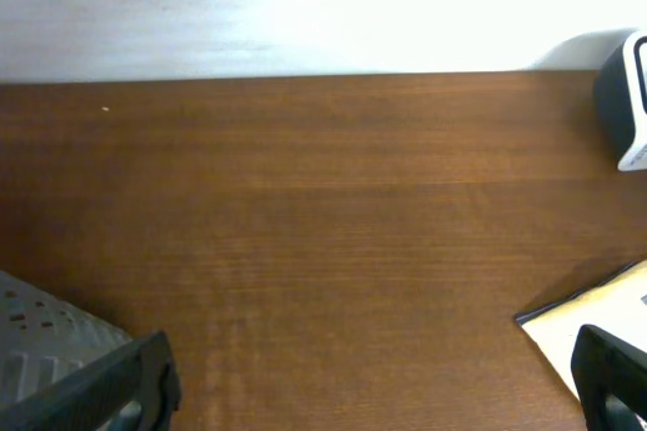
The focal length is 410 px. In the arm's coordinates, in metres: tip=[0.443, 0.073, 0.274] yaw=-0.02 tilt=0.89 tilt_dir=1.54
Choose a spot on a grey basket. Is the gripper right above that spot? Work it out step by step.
Grey basket: at (40, 337)
Spot straight below the gripper: (371, 383)
Offset right in the picture ≈ -0.179 m
Offset up in the picture ≈ 0.017 m
Picture right, in the arm's axes = (cos(yaw), sin(yaw)) = (cos(-0.02), sin(-0.02)) = (1.000, -0.020)
Picture up, in the arm's axes = (-sin(yaw), cos(yaw)) = (0.020, 1.000)
Move = offset right * picture right + offset up * picture up = -0.179 * (1.000, -0.020) + 0.017 * (0.020, 1.000) = (-0.179, 0.021) m
Goal = tip + move = (0.443, 0.073) + (-0.179, 0.021) = (0.264, 0.094) m
Distance to move = sqrt((-0.179)^2 + 0.021^2) = 0.180 m
Lined up (within 0.02 m)? 0.180 >= 0.02, so no
